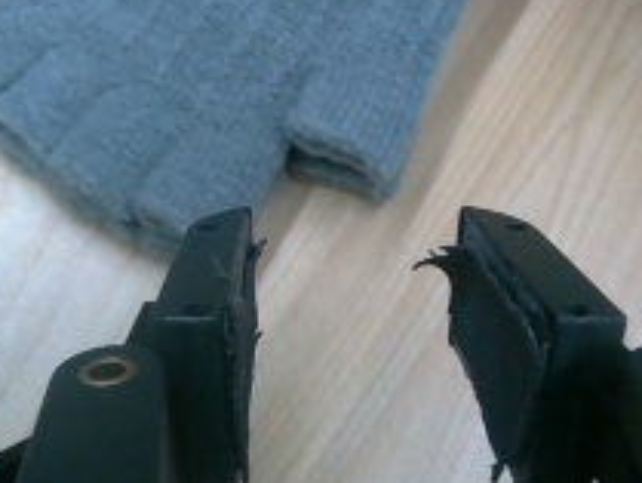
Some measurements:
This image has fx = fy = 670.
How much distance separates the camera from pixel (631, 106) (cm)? 20.2
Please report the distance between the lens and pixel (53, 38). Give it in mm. 176
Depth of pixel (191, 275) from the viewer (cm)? 8.8
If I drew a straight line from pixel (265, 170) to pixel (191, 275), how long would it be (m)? 0.083
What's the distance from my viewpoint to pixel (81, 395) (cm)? 6.9
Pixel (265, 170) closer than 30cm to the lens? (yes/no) Yes
